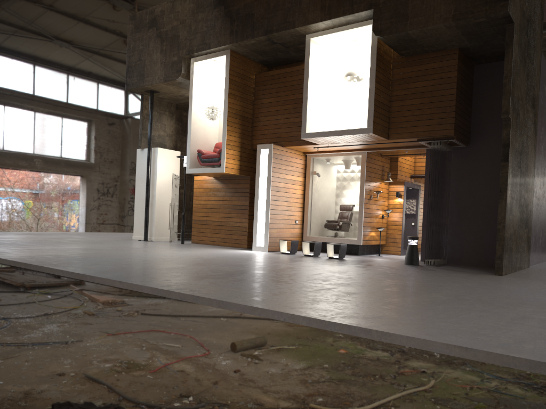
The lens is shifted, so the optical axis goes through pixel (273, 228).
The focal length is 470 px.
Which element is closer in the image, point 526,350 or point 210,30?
point 526,350

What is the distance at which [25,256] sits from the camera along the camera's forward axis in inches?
359

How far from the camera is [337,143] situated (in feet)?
41.7

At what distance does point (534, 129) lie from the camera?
1184 centimetres

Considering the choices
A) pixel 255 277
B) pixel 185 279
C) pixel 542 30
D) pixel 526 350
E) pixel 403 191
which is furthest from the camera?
pixel 403 191

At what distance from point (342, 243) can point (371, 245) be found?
1.16 meters

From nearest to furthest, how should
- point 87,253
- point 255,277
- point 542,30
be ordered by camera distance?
point 255,277 < point 87,253 < point 542,30

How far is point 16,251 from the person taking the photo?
1013 cm

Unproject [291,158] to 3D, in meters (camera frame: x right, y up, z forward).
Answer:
(0.55, 2.07, 14.14)

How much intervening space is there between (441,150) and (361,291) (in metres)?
6.15

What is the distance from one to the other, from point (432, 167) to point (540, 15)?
191 inches

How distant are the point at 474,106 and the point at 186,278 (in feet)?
29.3

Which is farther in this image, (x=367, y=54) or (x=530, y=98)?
(x=367, y=54)

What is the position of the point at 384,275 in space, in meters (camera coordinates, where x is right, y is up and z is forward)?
(2.08, -0.88, 8.79)

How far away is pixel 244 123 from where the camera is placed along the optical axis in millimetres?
14149

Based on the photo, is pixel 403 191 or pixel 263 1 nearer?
pixel 263 1

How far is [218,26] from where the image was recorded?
1340 centimetres

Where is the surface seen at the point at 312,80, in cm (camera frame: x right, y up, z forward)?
(102, 385, 1228)

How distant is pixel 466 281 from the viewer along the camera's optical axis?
8.29 m

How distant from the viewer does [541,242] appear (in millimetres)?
14217

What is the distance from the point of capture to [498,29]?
972 cm

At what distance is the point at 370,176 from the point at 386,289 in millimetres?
7573

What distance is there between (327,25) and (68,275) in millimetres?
8426
